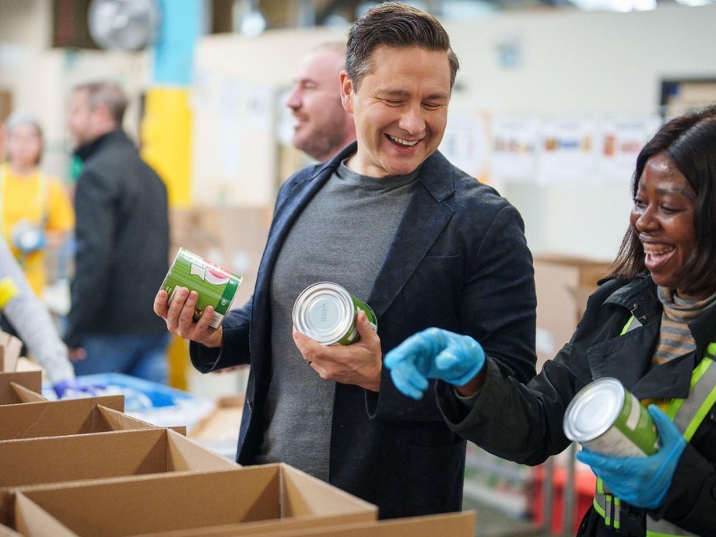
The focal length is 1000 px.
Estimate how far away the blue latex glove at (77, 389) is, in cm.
255.9
